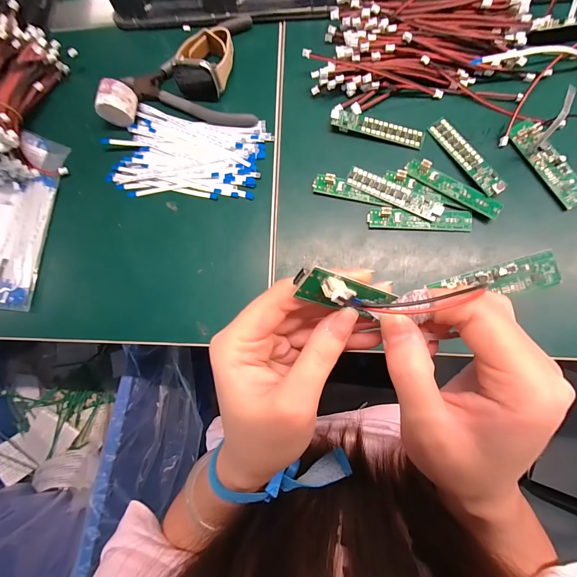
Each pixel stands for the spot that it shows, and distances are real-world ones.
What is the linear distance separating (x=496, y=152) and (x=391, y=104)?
0.102m

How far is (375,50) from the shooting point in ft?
0.862

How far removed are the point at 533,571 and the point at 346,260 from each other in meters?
0.255

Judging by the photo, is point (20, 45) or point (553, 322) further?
point (20, 45)

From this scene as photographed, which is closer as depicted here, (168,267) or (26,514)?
(168,267)

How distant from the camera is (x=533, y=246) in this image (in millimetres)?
244

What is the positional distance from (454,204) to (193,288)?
24.0 centimetres

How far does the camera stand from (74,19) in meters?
0.368

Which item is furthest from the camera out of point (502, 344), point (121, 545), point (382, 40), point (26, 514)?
point (26, 514)

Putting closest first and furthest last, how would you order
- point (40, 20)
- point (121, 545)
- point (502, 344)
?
point (502, 344) < point (121, 545) < point (40, 20)

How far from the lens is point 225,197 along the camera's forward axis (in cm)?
28.0

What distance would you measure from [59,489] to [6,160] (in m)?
0.646

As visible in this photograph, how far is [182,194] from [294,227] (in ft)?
0.376

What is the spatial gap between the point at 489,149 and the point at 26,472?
943 millimetres

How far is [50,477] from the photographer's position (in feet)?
1.886

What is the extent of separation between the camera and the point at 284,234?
269 millimetres

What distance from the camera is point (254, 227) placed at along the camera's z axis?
0.275 metres

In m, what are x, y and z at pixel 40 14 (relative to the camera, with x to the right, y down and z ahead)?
(-0.277, -0.306, 0.331)

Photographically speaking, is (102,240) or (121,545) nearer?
(121,545)

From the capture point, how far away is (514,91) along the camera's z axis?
26.2 centimetres

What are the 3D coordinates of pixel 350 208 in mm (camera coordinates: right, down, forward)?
(56, -72, 265)

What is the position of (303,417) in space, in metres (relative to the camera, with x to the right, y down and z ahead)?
(0.006, 0.055, 0.127)

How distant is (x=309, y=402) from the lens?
12.9cm
